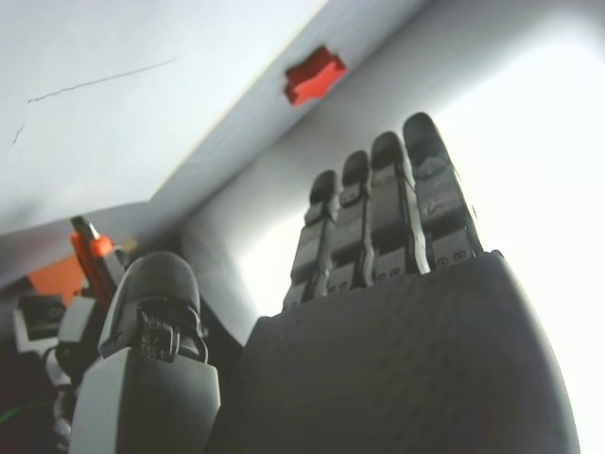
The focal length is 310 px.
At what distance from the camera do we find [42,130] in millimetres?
150

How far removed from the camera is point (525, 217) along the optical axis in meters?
0.35

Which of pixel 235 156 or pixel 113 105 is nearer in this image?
pixel 113 105

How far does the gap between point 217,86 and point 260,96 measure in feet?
0.20

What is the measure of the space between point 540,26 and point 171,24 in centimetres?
32.0

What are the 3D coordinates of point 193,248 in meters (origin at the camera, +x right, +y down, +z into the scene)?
(-0.231, 0.012, 0.554)

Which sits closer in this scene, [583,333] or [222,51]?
[222,51]

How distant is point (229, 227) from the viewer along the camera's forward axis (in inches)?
19.64

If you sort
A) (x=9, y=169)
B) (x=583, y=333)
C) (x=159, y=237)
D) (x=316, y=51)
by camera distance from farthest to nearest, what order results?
(x=159, y=237)
(x=583, y=333)
(x=316, y=51)
(x=9, y=169)

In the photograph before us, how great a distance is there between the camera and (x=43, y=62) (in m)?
0.12

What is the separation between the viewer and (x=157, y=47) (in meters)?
0.15

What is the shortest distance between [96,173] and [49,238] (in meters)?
0.11

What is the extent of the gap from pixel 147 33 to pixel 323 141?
274 mm

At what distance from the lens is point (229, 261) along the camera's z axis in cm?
52.1

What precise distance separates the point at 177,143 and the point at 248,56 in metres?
0.10

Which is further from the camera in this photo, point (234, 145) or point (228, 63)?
point (234, 145)

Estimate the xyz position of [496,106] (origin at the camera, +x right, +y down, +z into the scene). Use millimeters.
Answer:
(176, -137, 315)

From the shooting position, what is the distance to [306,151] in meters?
0.41

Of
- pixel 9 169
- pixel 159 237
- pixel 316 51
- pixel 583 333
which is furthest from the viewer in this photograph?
pixel 159 237

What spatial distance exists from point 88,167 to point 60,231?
0.12m

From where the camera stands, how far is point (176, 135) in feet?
0.78

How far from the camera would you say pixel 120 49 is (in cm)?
13.5

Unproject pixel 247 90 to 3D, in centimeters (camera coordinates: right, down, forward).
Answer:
(-5.9, -11.7, 24.0)
